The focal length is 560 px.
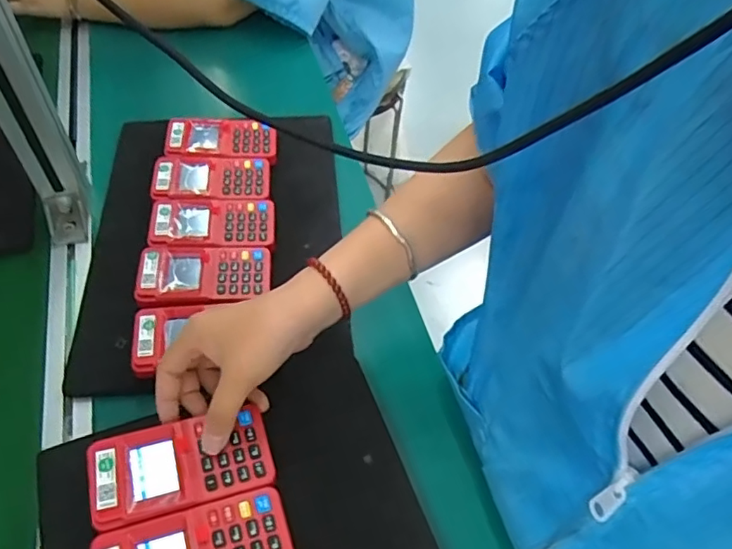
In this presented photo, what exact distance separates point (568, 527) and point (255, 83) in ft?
2.564

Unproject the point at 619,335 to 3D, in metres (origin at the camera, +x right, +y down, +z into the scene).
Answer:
(0.104, 0.025, 0.242)

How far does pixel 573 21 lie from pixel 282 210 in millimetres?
362

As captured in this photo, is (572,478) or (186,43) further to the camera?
(186,43)

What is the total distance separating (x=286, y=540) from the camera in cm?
36.6

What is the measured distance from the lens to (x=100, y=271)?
52.7cm

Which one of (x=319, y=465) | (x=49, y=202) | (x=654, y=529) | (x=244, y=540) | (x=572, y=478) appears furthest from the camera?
(x=49, y=202)

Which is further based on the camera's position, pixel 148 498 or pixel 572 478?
pixel 148 498

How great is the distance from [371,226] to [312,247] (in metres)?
0.164

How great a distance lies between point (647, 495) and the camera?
0.851 feet

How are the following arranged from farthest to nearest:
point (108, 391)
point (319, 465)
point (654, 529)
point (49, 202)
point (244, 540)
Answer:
point (49, 202) → point (108, 391) → point (319, 465) → point (244, 540) → point (654, 529)

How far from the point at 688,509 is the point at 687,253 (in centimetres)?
10.8

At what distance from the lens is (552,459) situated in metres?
0.323

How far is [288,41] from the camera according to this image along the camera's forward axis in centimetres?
85.8

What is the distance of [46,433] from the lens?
46.6cm

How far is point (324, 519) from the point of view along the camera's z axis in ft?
1.275

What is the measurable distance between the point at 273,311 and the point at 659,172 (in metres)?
0.249

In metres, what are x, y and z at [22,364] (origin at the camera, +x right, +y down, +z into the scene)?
(-0.312, 0.081, 0.488)

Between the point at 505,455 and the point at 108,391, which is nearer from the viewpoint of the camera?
the point at 505,455

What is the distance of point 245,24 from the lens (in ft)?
2.626

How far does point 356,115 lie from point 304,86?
5.04 inches

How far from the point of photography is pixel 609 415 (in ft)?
0.774

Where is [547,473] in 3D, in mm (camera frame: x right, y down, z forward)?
(103, 114, 333)
